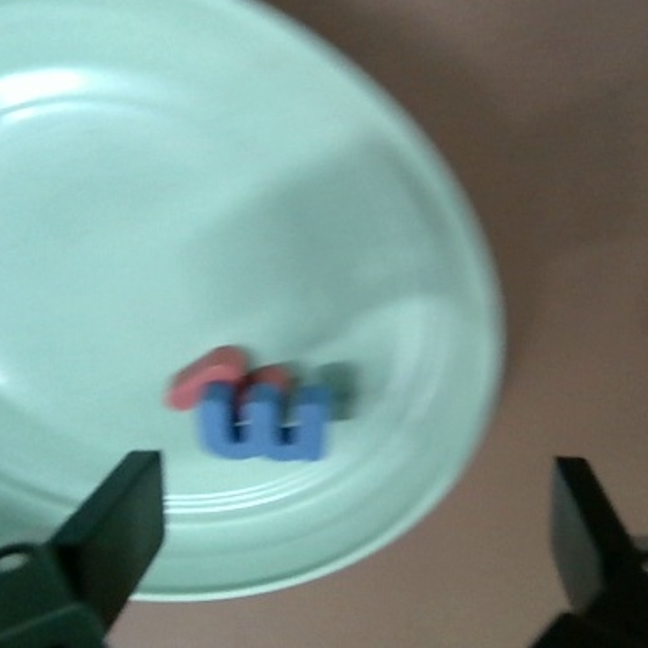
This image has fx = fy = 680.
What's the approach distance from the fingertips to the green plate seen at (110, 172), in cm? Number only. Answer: 1.0
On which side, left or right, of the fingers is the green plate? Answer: left
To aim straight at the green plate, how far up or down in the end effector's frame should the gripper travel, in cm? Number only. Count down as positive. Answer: -7.8
